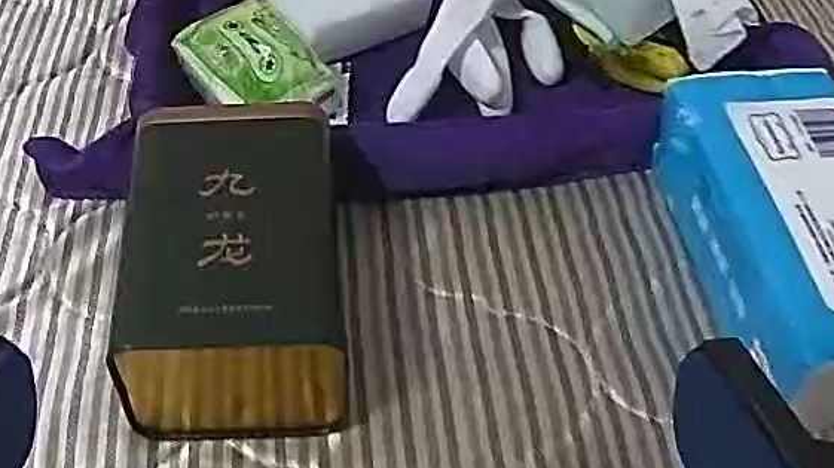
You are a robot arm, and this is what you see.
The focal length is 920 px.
Horizontal move in the image needed to bring the purple cloth tray @ x=491, y=149 to the dark green tin @ x=231, y=268: left.
If the purple cloth tray @ x=491, y=149 were picked up and set down at the green wet-wipe pack, it would have traveled across the image to the left.
Looking at the image, the dark green tin @ x=231, y=268 is positioned relative to the purple cloth tray @ x=491, y=149 in this vertical direction: down.
Vertical direction of the purple cloth tray @ x=491, y=149 from the green wet-wipe pack in the frame: down
